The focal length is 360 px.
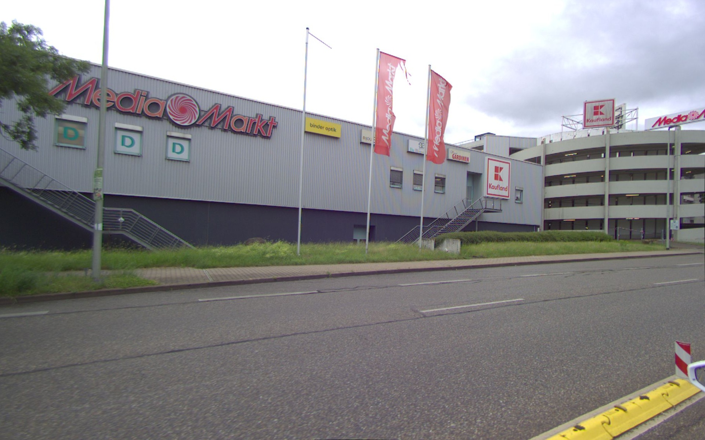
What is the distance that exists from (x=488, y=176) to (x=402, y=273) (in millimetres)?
28808

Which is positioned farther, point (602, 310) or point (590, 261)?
point (590, 261)

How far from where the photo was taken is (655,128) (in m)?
43.7

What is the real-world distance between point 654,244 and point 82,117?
43531 millimetres

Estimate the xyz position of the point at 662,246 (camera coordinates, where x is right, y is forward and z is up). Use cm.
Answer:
(2657, 3130, -196)

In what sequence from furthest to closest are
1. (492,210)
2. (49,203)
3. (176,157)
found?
(492,210), (176,157), (49,203)

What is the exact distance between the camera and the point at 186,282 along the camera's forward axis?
390 inches

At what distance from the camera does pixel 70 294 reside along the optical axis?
8443 mm

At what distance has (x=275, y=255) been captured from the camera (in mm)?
14718

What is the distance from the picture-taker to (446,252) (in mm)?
18848

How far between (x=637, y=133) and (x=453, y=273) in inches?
1795

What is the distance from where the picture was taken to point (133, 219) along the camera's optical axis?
68.8ft

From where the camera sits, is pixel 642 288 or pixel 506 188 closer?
pixel 642 288

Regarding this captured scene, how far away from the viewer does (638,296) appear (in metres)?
8.24

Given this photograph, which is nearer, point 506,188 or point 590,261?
point 590,261

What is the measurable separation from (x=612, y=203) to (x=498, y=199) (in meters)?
19.9

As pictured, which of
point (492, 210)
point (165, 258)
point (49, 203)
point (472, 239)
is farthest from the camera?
point (492, 210)

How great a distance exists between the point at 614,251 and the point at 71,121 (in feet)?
112

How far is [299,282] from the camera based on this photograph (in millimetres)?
10669

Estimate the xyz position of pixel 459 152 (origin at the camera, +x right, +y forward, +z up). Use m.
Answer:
(10.23, 35.60, 6.61)

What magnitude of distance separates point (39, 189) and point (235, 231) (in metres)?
10.4

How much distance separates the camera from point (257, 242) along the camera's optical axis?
16.1 metres

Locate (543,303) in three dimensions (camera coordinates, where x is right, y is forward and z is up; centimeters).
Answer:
(388, 745, -160)
